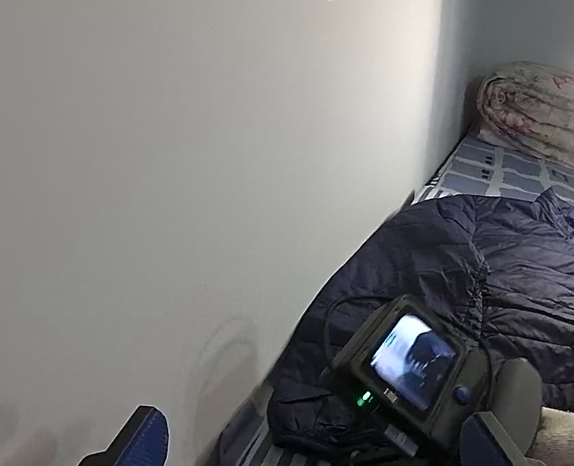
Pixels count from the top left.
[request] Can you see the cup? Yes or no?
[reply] No.
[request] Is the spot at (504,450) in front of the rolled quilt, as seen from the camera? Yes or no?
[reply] Yes.
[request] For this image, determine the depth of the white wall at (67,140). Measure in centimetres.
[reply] 17.2 cm.
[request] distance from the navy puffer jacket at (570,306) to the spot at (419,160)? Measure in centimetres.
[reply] 44.8 cm.
